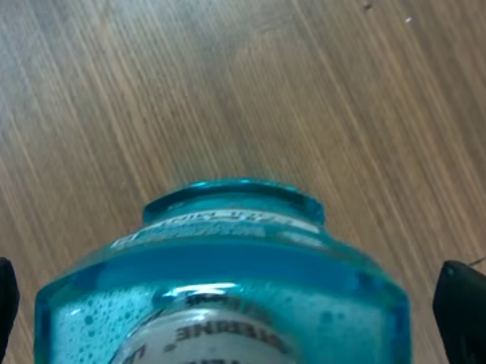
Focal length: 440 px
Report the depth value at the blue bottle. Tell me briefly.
The depth of the blue bottle is 7.7 cm.
